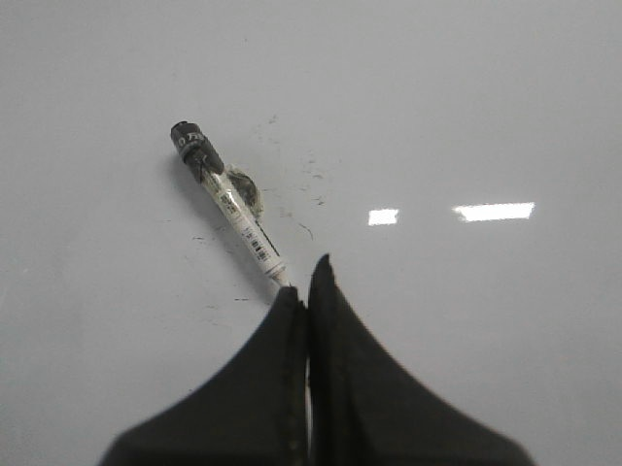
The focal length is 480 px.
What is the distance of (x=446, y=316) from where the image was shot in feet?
1.020

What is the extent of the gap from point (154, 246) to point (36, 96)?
137 mm

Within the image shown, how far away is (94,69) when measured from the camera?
1.117ft

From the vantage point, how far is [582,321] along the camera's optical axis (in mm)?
307

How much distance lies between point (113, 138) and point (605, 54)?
0.343 meters

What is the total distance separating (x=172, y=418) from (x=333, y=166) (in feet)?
0.892

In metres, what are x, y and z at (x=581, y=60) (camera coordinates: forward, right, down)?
(0.327, 0.184, -0.103)

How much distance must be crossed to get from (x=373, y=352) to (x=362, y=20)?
0.973 feet

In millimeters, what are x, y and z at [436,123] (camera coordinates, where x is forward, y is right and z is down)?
(327, 85, -60)

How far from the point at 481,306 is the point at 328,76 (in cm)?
18.6

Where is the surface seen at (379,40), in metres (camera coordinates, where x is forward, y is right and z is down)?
(0.334, 0.047, -0.120)

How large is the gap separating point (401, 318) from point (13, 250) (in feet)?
0.871

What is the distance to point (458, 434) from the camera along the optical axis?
62 millimetres

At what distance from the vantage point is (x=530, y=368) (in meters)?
0.305

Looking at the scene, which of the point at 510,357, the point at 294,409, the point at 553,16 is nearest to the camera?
the point at 294,409

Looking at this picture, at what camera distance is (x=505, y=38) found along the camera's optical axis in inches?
13.02

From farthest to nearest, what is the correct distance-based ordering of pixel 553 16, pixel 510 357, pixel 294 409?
pixel 553 16 → pixel 510 357 → pixel 294 409

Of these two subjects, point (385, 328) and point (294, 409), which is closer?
point (294, 409)

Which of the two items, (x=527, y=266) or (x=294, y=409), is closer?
(x=294, y=409)

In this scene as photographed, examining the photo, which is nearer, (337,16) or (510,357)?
(510,357)

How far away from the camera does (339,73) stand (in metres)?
0.333

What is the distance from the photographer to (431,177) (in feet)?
1.060

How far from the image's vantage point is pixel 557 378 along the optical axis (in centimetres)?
30.3
